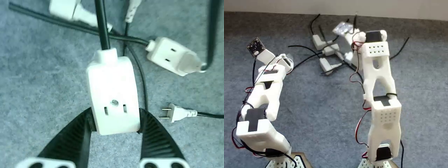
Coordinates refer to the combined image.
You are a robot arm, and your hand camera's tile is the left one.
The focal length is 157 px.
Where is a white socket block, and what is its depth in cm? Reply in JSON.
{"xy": [112, 95], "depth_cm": 10.3}
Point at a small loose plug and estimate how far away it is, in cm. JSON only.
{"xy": [176, 112], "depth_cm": 20.9}
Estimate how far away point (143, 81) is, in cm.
19.8
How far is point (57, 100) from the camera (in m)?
0.195
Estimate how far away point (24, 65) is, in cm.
17.8
